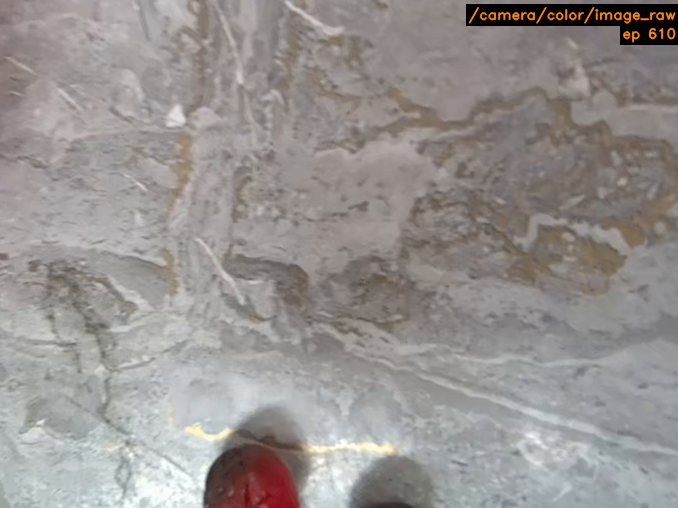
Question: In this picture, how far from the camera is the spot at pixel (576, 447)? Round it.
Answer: 0.14 m.

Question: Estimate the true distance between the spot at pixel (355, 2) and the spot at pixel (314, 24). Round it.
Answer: 0.01 m.

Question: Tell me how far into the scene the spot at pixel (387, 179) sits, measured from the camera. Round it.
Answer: 0.14 m.

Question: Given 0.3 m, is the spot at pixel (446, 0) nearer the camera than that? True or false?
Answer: True.

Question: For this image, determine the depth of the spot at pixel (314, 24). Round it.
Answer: 0.14 m.

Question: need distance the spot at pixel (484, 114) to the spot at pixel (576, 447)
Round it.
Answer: 0.08 m.

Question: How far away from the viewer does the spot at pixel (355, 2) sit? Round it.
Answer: 0.14 m.

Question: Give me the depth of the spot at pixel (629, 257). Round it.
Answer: 0.14 m.

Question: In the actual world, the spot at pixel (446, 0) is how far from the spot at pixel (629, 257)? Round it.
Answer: 0.07 m.

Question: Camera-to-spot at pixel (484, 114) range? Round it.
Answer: 0.14 m.

